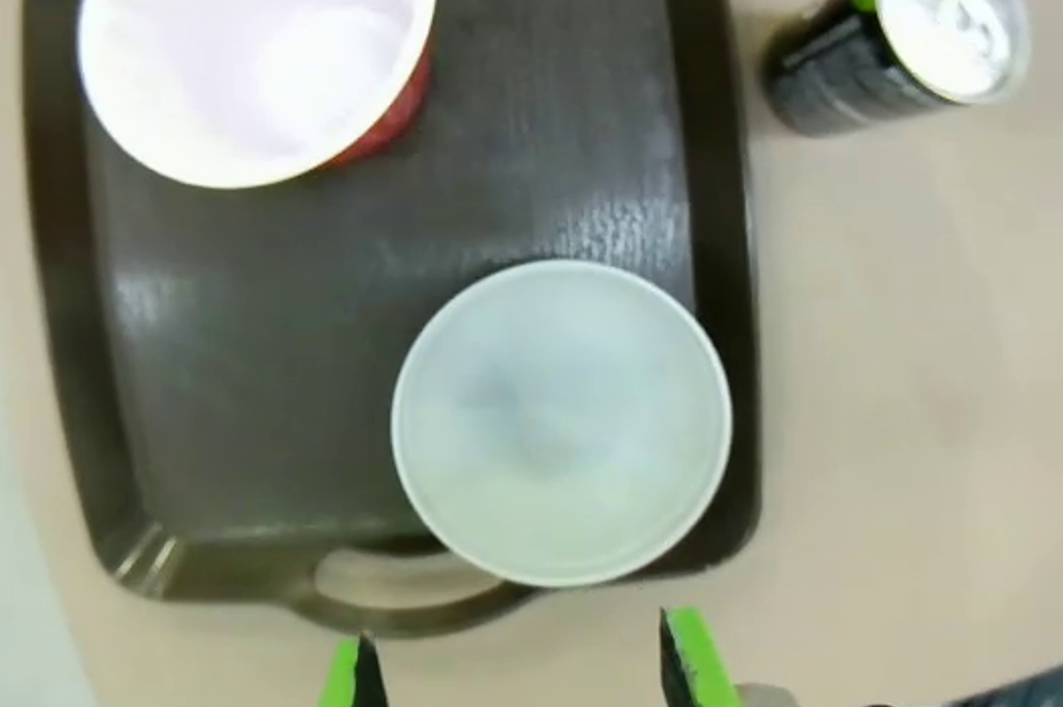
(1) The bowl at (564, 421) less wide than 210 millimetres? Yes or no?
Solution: Yes.
